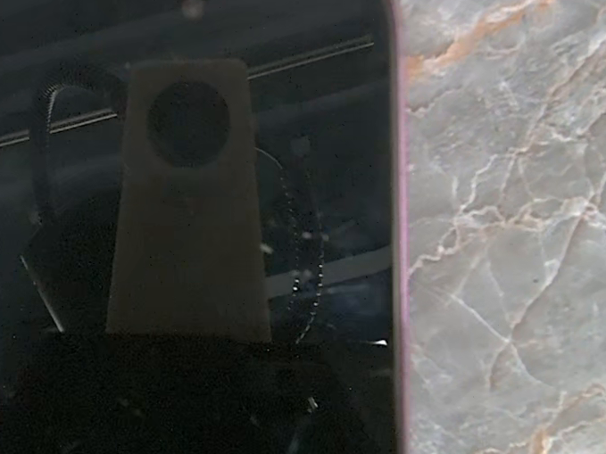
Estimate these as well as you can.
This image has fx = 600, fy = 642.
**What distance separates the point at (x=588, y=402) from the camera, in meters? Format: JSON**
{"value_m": 0.162}

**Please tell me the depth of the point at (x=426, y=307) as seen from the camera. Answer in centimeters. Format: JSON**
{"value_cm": 15.4}

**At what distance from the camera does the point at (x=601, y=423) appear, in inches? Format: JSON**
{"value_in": 6.4}

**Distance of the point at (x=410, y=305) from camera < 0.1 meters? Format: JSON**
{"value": false}

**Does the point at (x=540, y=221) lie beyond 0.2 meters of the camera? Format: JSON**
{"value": false}

